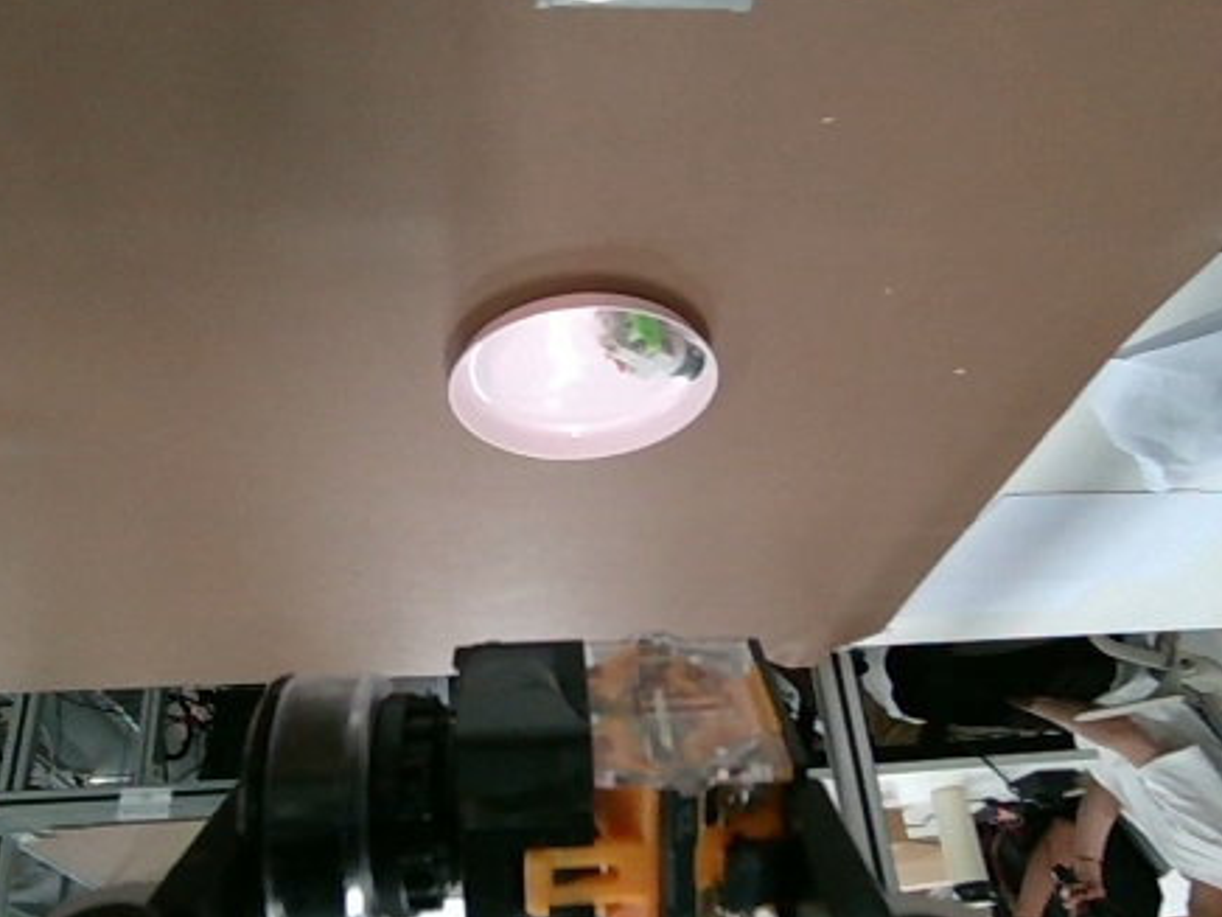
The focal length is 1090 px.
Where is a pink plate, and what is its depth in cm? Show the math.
Position in the image: (573, 377)
Edges: (452, 377), (716, 377)
Apparent size = 716 - 452 = 264 px
True size ≈ 17.7 cm
Depth = focal length * true size / apparent size = 1090 * 17.7 / 264 = 73.1 cm
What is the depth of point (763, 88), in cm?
54.9
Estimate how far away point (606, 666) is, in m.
0.148
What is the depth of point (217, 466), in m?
0.815
